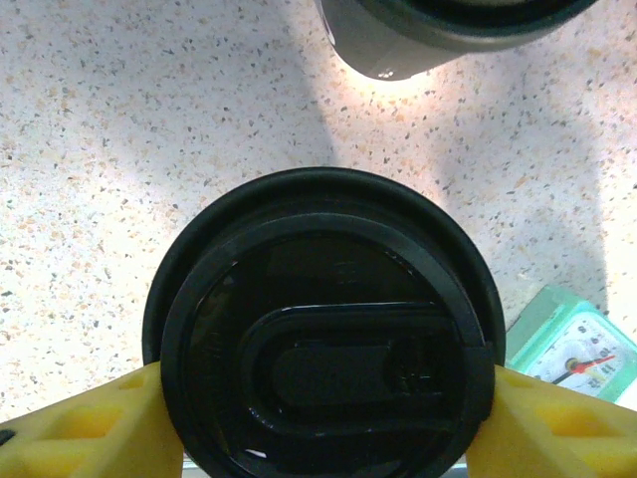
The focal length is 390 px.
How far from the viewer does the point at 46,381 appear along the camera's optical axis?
21.7 cm

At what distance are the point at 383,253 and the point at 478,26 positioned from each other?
61 millimetres

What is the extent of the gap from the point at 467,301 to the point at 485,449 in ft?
0.107

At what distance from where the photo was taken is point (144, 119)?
0.643 feet

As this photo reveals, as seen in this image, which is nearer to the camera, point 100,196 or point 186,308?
point 186,308

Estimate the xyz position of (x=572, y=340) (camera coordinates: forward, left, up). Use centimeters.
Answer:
(20.9, -13.7, -5.3)

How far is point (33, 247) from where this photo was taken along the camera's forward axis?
0.203m

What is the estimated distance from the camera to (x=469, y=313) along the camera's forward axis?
0.079 metres

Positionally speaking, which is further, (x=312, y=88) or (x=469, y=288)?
(x=312, y=88)

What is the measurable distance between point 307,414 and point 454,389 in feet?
0.105

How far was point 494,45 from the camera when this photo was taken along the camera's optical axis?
9.8 cm

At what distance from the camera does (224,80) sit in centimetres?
19.5

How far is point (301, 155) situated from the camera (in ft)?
0.671

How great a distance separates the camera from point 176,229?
0.679ft

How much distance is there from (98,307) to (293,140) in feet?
0.457

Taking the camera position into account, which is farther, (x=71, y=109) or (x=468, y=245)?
(x=71, y=109)

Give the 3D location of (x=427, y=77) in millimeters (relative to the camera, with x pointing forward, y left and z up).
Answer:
(202, -56, 86)

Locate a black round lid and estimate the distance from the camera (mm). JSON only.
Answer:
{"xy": [322, 339], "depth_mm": 83}
